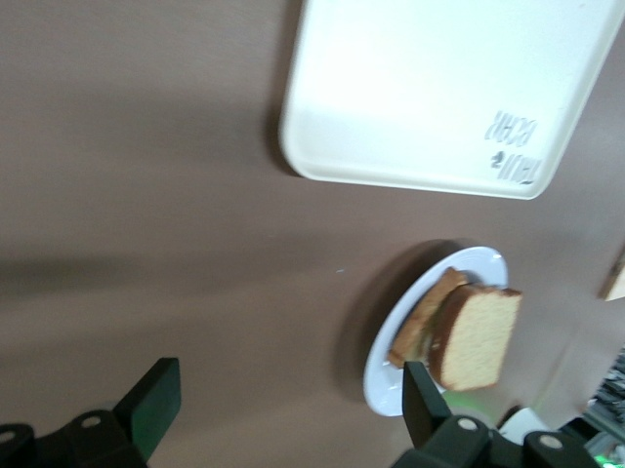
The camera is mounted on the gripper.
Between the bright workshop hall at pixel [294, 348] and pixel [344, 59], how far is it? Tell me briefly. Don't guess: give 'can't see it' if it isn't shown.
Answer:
can't see it
Can you see a plate? Write 1 for yes and 0 for no.
Answer:
1
camera to pixel [601, 215] distance pls
Tell me briefly.
Answer:
Pixel [601, 215] appears at a camera distance of 63.2 centimeters.
Tell me how far into the scene pixel [317, 454] sits, measured from the camera. Tell me briefly.
Answer:
The camera is separated from pixel [317, 454] by 44.0 centimeters.
